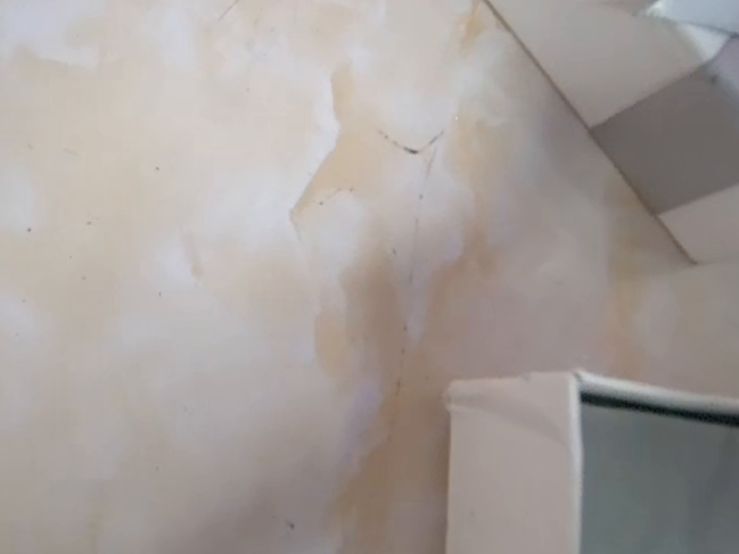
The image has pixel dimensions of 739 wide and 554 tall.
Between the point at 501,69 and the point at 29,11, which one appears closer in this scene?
the point at 29,11

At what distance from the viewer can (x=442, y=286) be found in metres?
0.14

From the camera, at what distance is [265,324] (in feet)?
0.41

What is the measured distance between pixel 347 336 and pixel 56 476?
0.05 meters

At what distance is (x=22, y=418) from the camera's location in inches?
4.15

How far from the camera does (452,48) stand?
150mm

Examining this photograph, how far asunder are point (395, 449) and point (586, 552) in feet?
0.10

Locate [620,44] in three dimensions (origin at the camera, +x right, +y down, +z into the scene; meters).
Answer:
(0.040, -0.038, 0.145)

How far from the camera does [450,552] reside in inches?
5.08

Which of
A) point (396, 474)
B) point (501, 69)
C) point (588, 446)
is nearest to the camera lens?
point (588, 446)

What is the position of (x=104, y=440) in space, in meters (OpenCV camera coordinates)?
(-0.040, 0.023, 0.110)

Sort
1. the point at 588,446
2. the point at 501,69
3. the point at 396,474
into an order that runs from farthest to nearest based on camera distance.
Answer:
the point at 501,69
the point at 396,474
the point at 588,446

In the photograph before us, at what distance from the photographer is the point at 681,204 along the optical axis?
0.16 metres

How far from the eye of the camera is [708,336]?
16.2cm

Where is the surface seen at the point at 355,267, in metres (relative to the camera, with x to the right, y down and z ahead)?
(-0.003, -0.002, 0.133)

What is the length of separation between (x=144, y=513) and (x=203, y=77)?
0.07m

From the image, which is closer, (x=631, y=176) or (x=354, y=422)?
(x=354, y=422)

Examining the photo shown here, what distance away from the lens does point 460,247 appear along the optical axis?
14.3 cm

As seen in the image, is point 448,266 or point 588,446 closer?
point 588,446

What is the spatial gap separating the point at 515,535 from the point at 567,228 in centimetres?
5.9

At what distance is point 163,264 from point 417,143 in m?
0.05

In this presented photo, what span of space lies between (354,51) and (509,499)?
0.246ft

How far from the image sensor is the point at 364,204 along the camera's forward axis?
0.14m
